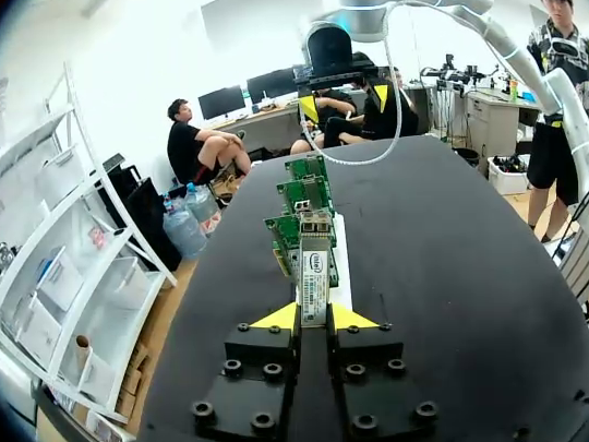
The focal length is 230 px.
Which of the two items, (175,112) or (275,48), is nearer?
(175,112)

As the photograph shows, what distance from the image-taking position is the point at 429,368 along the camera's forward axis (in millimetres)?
189

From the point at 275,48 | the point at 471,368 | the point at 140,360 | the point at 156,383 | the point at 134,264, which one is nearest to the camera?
the point at 471,368

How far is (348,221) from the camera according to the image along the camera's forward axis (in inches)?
17.34

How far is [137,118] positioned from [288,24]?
206.9cm

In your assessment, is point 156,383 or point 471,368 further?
point 156,383

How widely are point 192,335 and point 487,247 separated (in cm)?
50.8

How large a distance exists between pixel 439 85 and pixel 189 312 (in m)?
2.784

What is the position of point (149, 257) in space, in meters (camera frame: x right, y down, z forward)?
(-1.027, 0.254, 1.380)

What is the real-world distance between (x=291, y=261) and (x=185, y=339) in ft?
0.761

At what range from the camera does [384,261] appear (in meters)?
0.338

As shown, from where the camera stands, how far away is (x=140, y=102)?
5.776 ft

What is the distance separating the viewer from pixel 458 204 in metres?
0.382

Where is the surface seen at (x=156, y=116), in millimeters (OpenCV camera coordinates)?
(-1554, -1137, 2018)

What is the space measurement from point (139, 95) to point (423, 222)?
2675mm

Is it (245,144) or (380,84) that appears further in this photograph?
(245,144)

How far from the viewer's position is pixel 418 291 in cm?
27.5

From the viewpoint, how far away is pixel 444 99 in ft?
6.145

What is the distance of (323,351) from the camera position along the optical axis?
0.251 m

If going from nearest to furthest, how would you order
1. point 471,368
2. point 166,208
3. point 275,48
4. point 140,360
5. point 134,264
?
1. point 471,368
2. point 140,360
3. point 134,264
4. point 166,208
5. point 275,48

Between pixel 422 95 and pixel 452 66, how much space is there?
0.560m

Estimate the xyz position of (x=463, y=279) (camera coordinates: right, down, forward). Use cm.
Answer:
(24.2, 8.8, 26.0)

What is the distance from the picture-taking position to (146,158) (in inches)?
74.46
